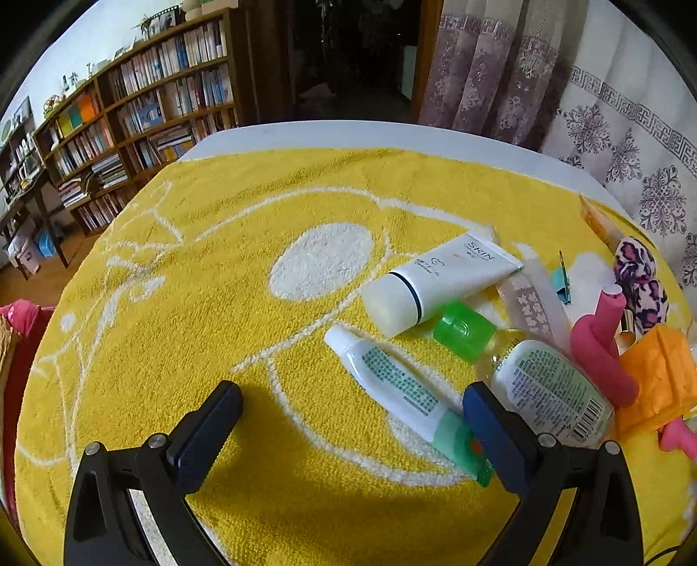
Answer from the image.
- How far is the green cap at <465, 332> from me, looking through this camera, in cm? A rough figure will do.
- 11 centimetres
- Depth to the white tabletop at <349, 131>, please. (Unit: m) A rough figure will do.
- 0.31 metres
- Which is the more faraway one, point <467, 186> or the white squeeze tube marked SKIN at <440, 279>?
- point <467, 186>
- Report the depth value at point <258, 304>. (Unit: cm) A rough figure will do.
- 14 centimetres
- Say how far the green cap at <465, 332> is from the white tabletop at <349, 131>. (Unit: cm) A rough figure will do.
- 33 centimetres
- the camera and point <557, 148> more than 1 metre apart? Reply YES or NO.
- NO
